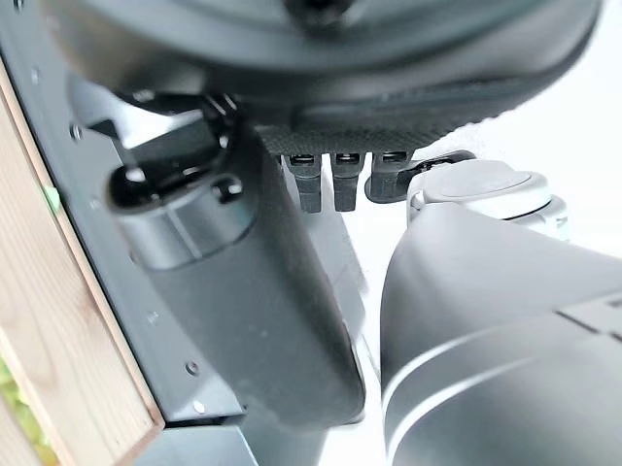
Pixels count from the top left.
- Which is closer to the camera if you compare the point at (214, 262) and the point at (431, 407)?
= point at (214, 262)
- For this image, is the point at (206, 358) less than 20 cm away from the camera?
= yes
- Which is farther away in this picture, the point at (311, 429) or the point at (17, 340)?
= point at (17, 340)
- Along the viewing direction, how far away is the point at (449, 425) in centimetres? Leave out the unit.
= 9.2
